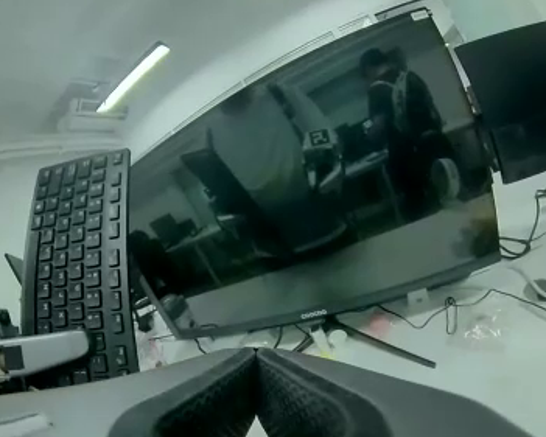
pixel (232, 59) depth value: 263.9 cm
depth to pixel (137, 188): 38.0 cm
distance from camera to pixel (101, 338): 15.6 cm
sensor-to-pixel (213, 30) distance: 254.1 cm
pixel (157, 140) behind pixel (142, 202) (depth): 279.7 cm
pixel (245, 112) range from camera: 30.4 cm
